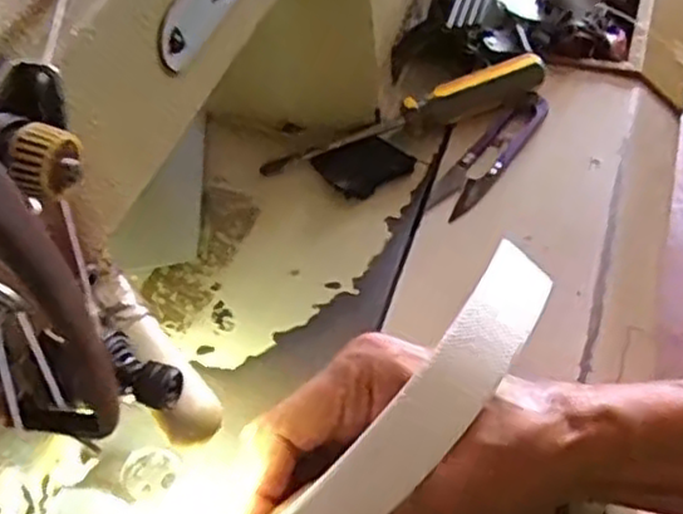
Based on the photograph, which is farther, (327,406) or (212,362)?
(212,362)

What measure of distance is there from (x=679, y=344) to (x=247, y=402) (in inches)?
41.15

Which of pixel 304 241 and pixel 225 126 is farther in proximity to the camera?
pixel 225 126

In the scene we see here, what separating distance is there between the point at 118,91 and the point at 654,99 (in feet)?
1.221

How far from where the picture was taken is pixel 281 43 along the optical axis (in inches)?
16.42

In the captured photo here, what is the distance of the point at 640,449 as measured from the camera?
28.4cm

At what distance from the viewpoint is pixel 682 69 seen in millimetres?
502

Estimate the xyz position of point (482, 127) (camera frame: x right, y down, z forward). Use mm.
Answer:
(79, -73, 447)

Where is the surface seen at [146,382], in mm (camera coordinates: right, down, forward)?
(-55, 35, 222)

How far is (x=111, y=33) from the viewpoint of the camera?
0.199 metres

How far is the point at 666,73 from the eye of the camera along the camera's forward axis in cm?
49.1

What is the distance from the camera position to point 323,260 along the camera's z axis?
0.404 m

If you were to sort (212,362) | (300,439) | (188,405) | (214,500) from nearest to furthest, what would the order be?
(188,405) < (300,439) < (214,500) < (212,362)

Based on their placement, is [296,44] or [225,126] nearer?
[296,44]

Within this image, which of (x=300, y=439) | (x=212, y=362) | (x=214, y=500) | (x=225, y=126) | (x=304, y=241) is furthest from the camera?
(x=225, y=126)

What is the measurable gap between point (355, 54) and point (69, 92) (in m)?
0.253

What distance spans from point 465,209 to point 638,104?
0.446ft

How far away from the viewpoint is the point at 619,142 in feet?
1.454

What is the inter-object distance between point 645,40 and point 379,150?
0.190 metres

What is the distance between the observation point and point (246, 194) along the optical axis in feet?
1.428

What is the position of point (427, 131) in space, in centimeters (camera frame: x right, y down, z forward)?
(4.9, -7.1, 45.2)

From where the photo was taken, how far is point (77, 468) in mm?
337

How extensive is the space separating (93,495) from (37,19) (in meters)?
0.218
